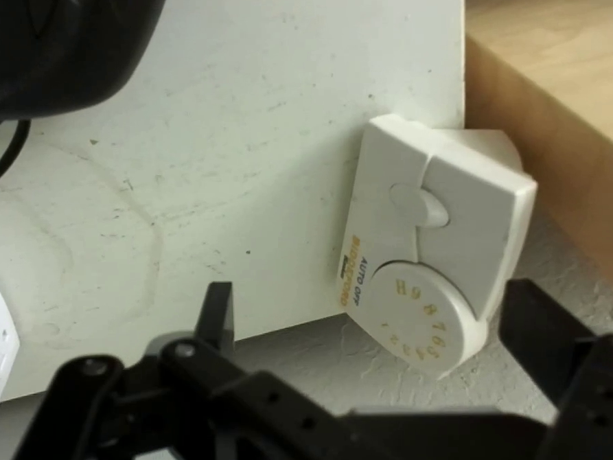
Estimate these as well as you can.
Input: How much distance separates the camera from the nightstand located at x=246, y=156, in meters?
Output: 0.221 meters or so.
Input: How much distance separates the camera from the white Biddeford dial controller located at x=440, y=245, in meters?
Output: 0.202 meters or so.
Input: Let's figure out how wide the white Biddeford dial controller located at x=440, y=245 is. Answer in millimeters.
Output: Somewhere near 77 millimeters.
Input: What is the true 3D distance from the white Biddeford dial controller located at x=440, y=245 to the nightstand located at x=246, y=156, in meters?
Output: Roughly 0.090 meters in a straight line.
